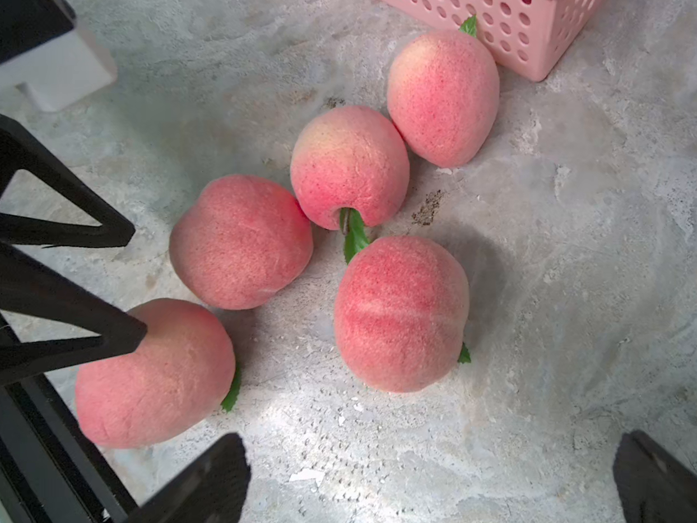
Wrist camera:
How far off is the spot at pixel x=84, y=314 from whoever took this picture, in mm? About 201 millimeters from the camera.
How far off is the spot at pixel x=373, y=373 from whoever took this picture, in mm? About 189 millimeters from the camera.
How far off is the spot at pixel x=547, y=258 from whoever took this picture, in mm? About 221 millimeters from the camera.
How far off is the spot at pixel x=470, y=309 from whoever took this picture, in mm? About 232 millimeters from the camera.
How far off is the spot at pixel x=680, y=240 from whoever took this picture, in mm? About 195 millimeters from the camera.
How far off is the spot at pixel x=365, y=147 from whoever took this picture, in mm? About 214 millimeters from the camera.
